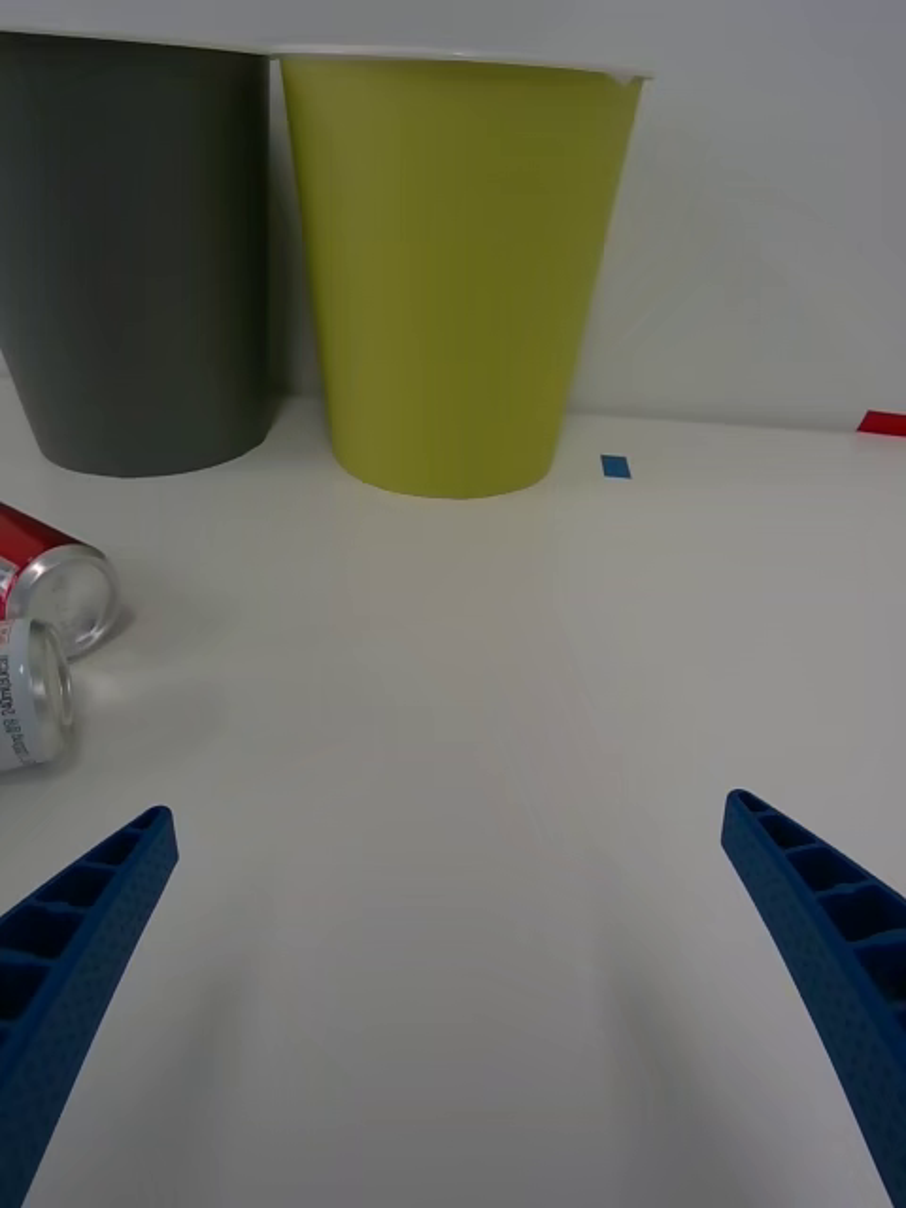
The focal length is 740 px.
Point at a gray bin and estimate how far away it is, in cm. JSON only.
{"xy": [134, 255], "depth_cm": 39.0}
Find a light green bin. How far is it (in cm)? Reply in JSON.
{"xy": [463, 267], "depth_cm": 38.1}
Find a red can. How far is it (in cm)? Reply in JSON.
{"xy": [50, 570], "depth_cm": 29.8}
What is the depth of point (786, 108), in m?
0.49
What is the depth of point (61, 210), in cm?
36.5
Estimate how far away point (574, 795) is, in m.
0.28
